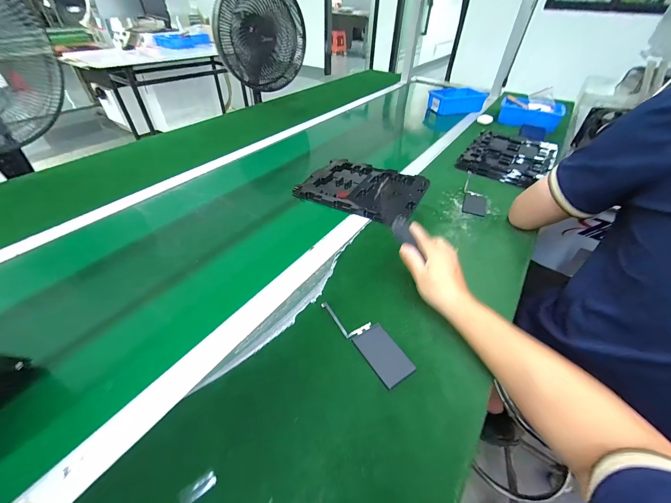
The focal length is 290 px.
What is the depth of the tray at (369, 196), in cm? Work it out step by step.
Opposite edges: (295, 186), (413, 211)
Real size: about 29.3 cm
Apparent size = sqrt((413 - 295)^2 + (211 - 186)^2) = 121 px
Depth = focal length * real size / apparent size = 290 * 29.3 / 121 = 70.2 cm
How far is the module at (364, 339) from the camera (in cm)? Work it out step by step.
Opposite edges: (326, 302), (395, 386)
Real size: about 15.2 cm
Apparent size = sqrt((395 - 326)^2 + (386 - 302)^2) = 109 px
Depth = focal length * real size / apparent size = 290 * 15.2 / 109 = 40.4 cm
